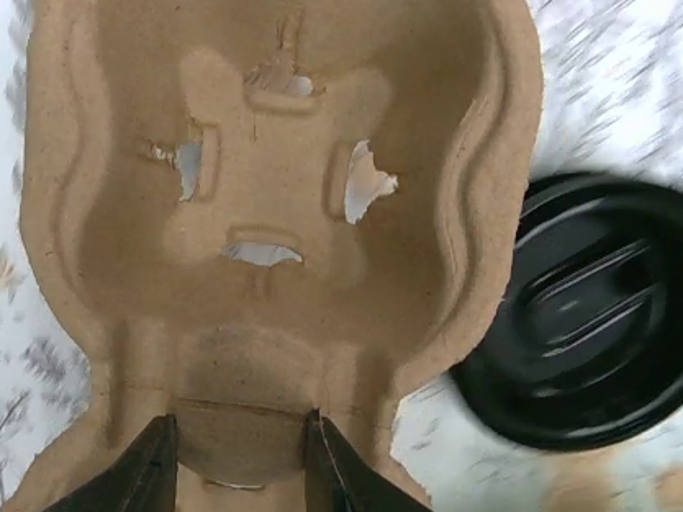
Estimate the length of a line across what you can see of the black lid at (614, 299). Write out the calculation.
Physical size ~ 8.6 cm
Endpoints: (551, 449), (662, 187)
Apparent size = sqrt((662 - 551)**2 + (449 - 187)**2) = 285 px
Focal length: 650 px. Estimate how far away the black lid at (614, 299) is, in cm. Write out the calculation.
Distance from the camera = focal length * physical size / apparent size = 650 * 8.6 / 285 = 19.6 cm
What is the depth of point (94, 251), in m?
0.144
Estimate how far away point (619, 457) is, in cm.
24.5
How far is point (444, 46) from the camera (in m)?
0.135
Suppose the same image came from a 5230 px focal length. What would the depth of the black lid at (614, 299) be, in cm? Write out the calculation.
Distance from the camera = focal length * physical size / apparent size = 5230 * 8.6 / 285 = 157.8 cm
